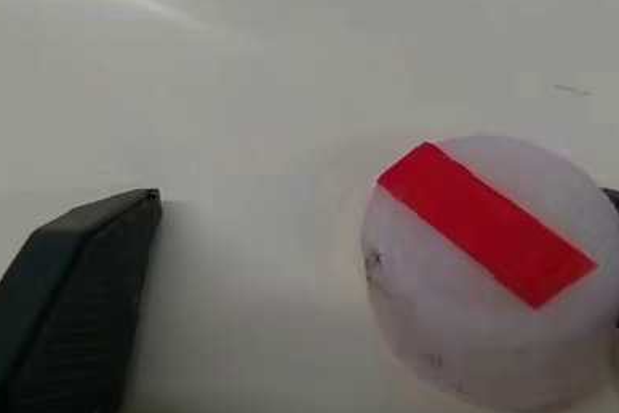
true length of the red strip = 1.0 inches
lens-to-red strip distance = 3.1 inches
